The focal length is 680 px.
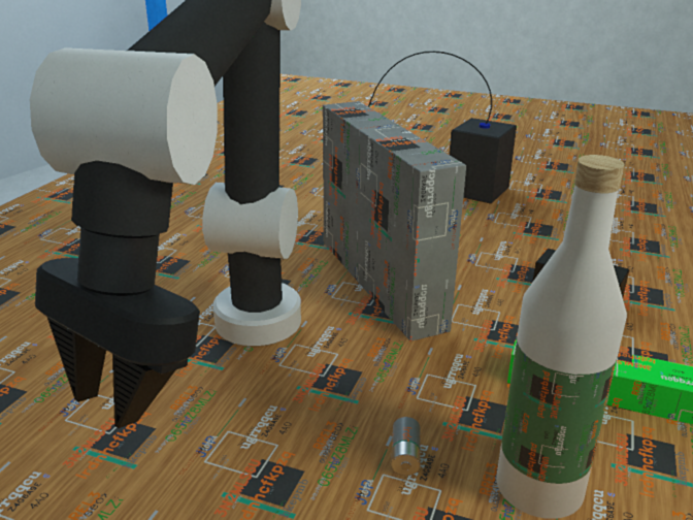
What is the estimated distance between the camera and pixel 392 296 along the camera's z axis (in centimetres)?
82.7

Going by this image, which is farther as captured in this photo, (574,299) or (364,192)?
(364,192)

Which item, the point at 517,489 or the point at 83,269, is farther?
the point at 517,489

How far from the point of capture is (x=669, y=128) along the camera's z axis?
1.583 metres

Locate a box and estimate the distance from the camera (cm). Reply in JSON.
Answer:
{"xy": [393, 216], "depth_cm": 78.5}

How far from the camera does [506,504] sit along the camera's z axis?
1.926ft

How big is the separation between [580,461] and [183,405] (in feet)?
1.264

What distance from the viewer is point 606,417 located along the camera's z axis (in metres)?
0.687

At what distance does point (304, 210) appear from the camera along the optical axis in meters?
1.141

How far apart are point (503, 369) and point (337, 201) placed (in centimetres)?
33.4

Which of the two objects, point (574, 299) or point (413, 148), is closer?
point (574, 299)

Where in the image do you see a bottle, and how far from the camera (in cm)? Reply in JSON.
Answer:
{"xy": [565, 356], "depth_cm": 49.9}

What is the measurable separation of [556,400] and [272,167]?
1.253 feet

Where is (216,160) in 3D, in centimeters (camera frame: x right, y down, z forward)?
(-26.0, -19.8, 136.0)

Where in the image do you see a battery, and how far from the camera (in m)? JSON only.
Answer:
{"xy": [405, 447], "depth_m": 0.610}

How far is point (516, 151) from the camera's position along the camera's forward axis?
1.427m

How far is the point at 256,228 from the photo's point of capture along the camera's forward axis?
73.0 cm

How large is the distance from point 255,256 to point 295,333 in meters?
0.116

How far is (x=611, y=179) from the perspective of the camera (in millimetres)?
457

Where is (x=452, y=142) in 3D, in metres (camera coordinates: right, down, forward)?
(0.180, -0.200, 1.165)
